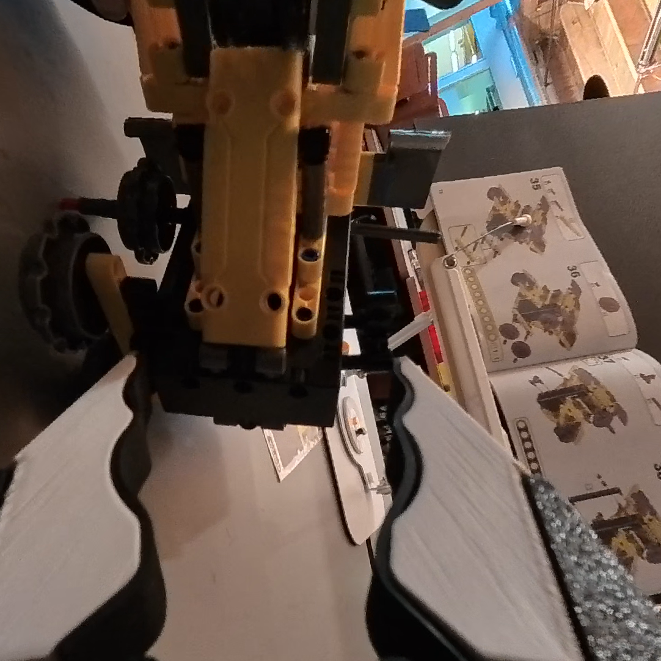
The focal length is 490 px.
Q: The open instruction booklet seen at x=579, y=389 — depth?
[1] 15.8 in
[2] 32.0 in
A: [1] 15.8 in
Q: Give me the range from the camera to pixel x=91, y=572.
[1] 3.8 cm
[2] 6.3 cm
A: [2] 6.3 cm
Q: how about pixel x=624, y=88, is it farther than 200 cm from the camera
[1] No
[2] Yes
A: [2] Yes
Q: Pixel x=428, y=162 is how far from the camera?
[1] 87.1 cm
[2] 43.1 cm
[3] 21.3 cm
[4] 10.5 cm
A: [3] 21.3 cm
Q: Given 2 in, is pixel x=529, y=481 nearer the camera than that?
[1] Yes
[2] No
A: [2] No
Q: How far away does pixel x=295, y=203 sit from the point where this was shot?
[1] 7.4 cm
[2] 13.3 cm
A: [2] 13.3 cm
